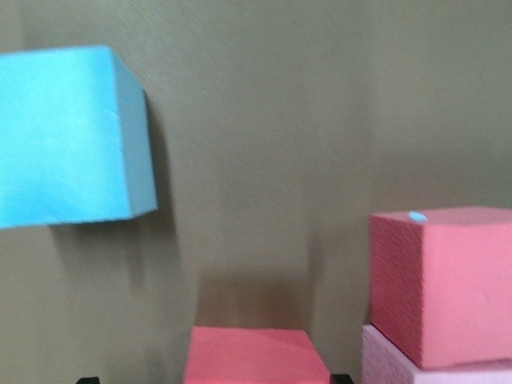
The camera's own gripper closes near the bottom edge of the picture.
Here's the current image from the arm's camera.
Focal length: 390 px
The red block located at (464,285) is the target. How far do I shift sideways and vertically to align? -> 9.9 centimeters right; 4.3 centimeters up
